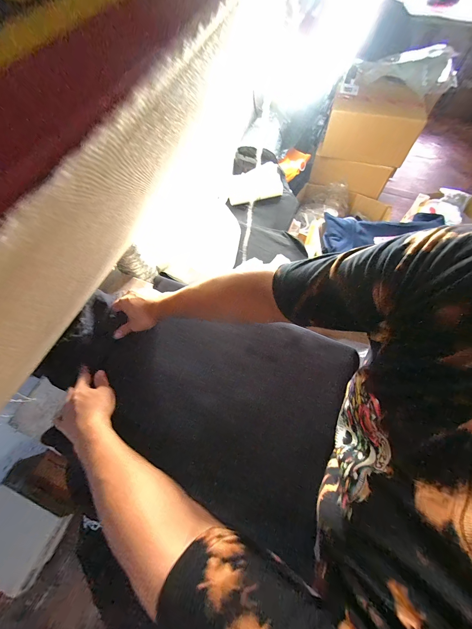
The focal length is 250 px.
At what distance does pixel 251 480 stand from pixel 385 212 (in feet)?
5.790

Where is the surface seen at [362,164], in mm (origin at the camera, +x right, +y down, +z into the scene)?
(722, -856, 1411)

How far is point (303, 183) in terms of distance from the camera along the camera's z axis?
174.2 centimetres

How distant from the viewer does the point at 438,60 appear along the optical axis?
130.9 cm

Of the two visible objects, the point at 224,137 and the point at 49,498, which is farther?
the point at 224,137

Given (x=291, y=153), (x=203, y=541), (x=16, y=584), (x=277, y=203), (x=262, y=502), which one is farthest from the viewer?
(x=291, y=153)

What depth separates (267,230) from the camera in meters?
0.999

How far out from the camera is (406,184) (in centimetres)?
210.7

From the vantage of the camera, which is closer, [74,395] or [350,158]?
[74,395]

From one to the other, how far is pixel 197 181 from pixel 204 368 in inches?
52.23

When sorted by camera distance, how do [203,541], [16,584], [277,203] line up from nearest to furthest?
[203,541] → [16,584] → [277,203]

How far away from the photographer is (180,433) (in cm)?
45.1

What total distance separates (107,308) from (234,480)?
0.411 m

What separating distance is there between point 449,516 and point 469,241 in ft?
0.633

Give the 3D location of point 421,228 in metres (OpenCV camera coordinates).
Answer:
(0.749, -0.349, 0.997)

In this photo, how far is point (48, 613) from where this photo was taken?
555 mm

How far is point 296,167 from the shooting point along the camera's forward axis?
1325 millimetres

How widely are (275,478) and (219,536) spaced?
216mm

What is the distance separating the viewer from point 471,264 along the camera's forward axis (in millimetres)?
186

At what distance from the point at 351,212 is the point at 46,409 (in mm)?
1829

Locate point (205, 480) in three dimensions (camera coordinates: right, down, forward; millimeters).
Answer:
(-52, 281, 417)

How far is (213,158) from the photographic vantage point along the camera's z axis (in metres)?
1.392

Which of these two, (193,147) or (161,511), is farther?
(193,147)
